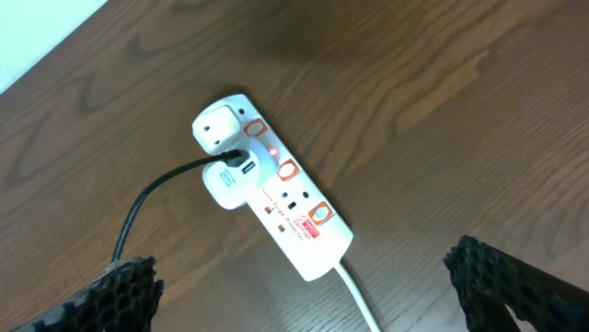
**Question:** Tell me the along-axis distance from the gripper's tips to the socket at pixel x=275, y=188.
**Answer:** approximately 19.2 centimetres

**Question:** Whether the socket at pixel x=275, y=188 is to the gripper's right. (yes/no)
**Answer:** no

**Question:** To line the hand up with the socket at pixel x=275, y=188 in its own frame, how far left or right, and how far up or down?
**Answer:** left: 1.8 centimetres; down: 7.6 centimetres

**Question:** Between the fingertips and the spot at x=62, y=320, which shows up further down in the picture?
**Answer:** the spot at x=62, y=320

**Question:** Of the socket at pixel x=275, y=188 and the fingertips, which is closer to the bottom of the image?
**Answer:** the fingertips

